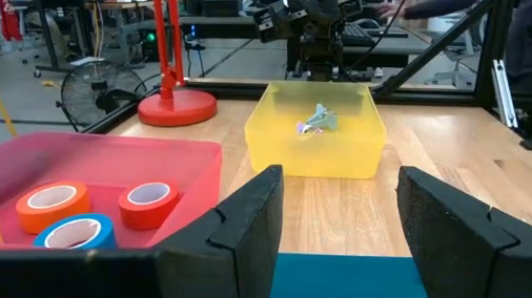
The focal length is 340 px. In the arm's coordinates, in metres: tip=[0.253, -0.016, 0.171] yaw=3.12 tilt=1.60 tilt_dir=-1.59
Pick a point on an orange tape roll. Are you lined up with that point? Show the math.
Orange tape roll: at (45, 203)
Going straight down, the gripper lands: below the picture
Gap right in the picture ≈ -0.288 m
Gap up in the picture ≈ 0.211 m
Picture right, in the arm's axes = (cos(yaw), sin(yaw)) = (cos(3.12), sin(3.12)) = (-1.000, 0.022)
Picture up, in the arm's axes = (-sin(yaw), cos(yaw)) = (-0.022, -1.000)
Move = gap right · picture right + gap up · picture up = -0.288 · (-1.000, 0.022) + 0.211 · (-0.022, -1.000) = (0.283, -0.217) m
Goal = tip + move = (0.253, -0.016) + (0.283, -0.217) = (0.536, -0.233) m
Distance to move = √(0.283² + (-0.217)²) = 0.357 m
Lined up (within 0.02 m)? 0.357 ≥ 0.02, so no
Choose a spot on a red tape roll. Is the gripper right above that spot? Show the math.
Red tape roll: at (147, 198)
Going straight down, the gripper lands: below the picture
Gap right in the picture ≈ -0.186 m
Gap up in the picture ≈ 0.228 m
Picture right, in the arm's axes = (cos(yaw), sin(yaw)) = (cos(3.12), sin(3.12)) = (-1.000, 0.022)
Picture up, in the arm's axes = (-sin(yaw), cos(yaw)) = (-0.022, -1.000)
Move = gap right · picture right + gap up · picture up = -0.186 · (-1.000, 0.022) + 0.228 · (-0.022, -1.000) = (0.181, -0.232) m
Goal = tip + move = (0.253, -0.016) + (0.181, -0.232) = (0.434, -0.248) m
Distance to move = √(0.181² + (-0.232)²) = 0.294 m
Lined up (within 0.02 m)? 0.294 ≥ 0.02, so no
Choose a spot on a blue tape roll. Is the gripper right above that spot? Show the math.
Blue tape roll: at (73, 233)
Going straight down, the gripper lands: below the picture
Gap right in the picture ≈ -0.228 m
Gap up in the picture ≈ 0.164 m
Picture right, in the arm's axes = (cos(yaw), sin(yaw)) = (cos(3.12), sin(3.12)) = (-1.000, 0.022)
Picture up, in the arm's axes = (-sin(yaw), cos(yaw)) = (-0.022, -1.000)
Move = gap right · picture right + gap up · picture up = -0.228 · (-1.000, 0.022) + 0.164 · (-0.022, -1.000) = (0.224, -0.169) m
Goal = tip + move = (0.253, -0.016) + (0.224, -0.169) = (0.477, -0.185) m
Distance to move = √(0.224² + (-0.169)²) = 0.281 m
Lined up (within 0.02 m)? 0.281 ≥ 0.02, so no
